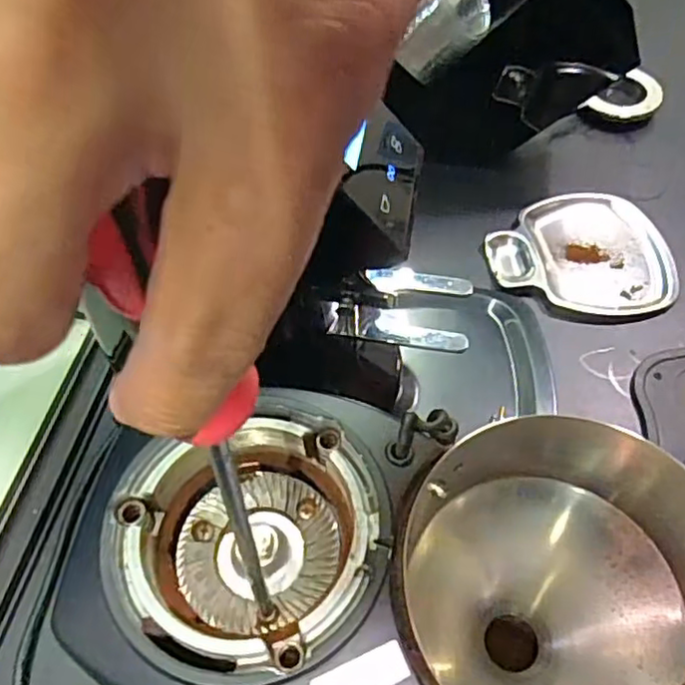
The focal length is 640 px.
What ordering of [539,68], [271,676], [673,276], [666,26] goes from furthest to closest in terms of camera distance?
[666,26]
[539,68]
[673,276]
[271,676]

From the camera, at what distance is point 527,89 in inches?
32.92

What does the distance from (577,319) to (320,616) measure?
0.481 meters

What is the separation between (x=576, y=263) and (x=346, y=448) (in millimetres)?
490

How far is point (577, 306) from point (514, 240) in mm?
96

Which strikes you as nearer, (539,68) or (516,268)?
(516,268)

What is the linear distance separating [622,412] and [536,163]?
0.328 m

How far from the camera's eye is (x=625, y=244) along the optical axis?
665 millimetres

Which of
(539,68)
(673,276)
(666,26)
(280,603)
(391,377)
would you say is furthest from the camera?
(666,26)

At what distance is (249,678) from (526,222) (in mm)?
576

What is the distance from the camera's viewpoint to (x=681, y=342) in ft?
1.966

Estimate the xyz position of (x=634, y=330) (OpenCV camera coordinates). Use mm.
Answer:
(279, -12, 609)

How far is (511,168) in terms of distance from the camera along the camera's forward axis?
2.447 feet

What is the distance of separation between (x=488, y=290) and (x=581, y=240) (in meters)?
0.126

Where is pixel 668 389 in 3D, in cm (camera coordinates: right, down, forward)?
(29.1, 4.2, 57.0)

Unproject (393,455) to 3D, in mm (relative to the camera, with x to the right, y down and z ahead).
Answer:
(20, 44, 249)

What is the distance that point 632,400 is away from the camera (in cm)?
57.1

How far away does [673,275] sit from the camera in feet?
2.109

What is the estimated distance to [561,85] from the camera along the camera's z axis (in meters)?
0.843

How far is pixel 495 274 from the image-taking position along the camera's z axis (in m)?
0.647

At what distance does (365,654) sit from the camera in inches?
8.35

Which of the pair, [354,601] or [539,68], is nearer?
[354,601]

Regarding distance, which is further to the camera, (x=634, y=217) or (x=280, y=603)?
(x=634, y=217)
